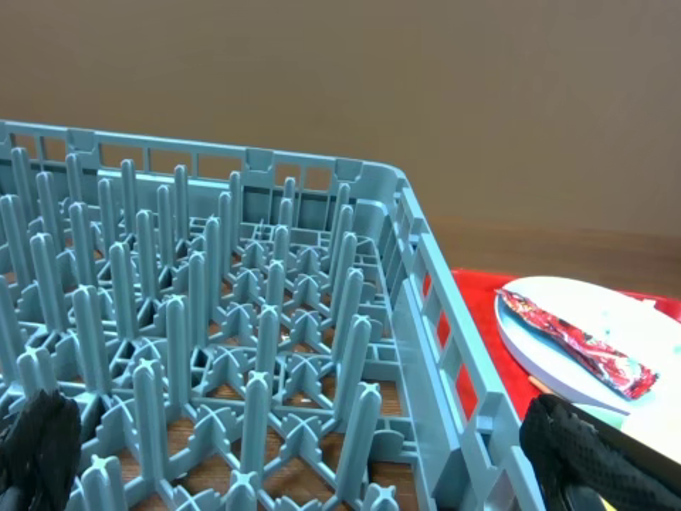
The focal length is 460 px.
nearer the camera? the plate near (x=673, y=334) or the spot at pixel (x=369, y=419)
the spot at pixel (x=369, y=419)

nearer the camera? the spot at pixel (x=91, y=139) or the spot at pixel (x=331, y=148)
the spot at pixel (x=91, y=139)

Along the viewing direction, how far away is the spot at pixel (x=399, y=151)?
about 61cm

distance from camera to the spot at pixel (x=229, y=84)?
about 55cm

Which is further off, the spot at pixel (x=213, y=77) or the spot at pixel (x=63, y=467)?
the spot at pixel (x=213, y=77)

